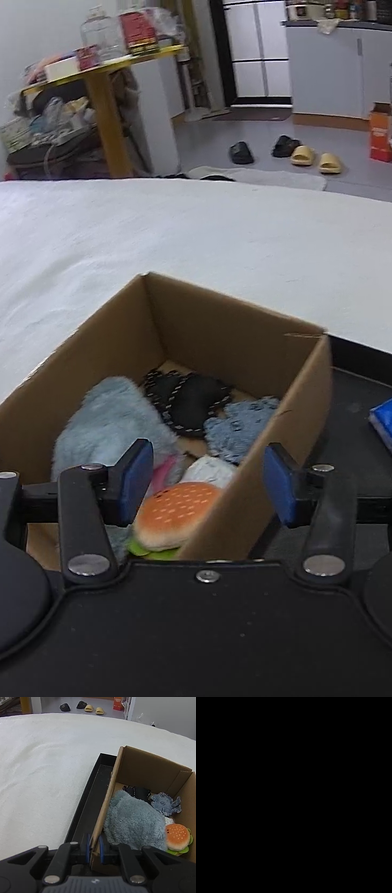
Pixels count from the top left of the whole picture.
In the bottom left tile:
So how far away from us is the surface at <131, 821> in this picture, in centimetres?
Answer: The camera is 19.7 centimetres from the surface at <131, 821>.
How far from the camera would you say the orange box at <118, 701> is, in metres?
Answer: Maybe 1.809 metres.
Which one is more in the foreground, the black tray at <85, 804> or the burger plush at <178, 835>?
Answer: The burger plush is closer.
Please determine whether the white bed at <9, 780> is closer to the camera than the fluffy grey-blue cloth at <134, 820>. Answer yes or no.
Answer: No
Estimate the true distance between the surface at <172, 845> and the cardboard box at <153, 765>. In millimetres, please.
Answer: Best guess: 157 millimetres.
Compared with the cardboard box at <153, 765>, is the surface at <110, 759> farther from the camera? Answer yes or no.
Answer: Yes
